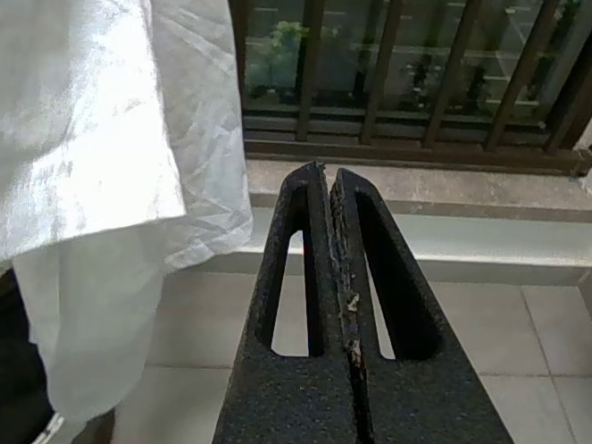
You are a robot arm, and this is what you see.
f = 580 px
[INFO] point (580, 34) depth: 107.9 cm
[INFO] point (203, 364) depth estimate: 117.1 cm
[INFO] measured depth of point (450, 132): 121.2 cm
[INFO] viewer distance to point (184, 353): 118.5 cm
[INFO] point (582, 171) observed depth: 120.0 cm
[INFO] point (130, 438) z distance from camera: 106.1 cm
[INFO] lens-to-point (589, 54) distance: 108.2 cm
